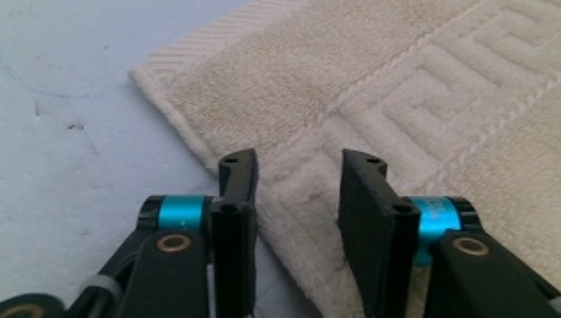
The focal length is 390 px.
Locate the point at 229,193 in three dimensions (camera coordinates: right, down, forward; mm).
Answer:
(-10, 7, 76)

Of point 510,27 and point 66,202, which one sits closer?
point 66,202

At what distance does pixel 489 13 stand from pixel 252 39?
95mm

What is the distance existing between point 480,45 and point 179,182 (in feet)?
0.398

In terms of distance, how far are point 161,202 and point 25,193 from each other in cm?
5.6

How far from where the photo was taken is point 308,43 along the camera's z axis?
142 millimetres

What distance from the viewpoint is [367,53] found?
141mm

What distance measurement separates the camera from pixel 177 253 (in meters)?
0.066

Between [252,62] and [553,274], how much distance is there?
10.8 cm

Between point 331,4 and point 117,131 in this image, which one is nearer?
point 117,131

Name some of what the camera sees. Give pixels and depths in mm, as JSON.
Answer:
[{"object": "towel", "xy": [461, 66], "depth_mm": 142}]

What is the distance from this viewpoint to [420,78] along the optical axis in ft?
0.455

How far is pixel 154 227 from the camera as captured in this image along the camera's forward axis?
0.259 feet

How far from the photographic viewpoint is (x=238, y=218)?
7.0 cm

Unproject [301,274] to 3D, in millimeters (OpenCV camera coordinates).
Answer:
(6, 32, 105)

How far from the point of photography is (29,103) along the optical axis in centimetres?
12.2

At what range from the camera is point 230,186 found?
0.259 feet
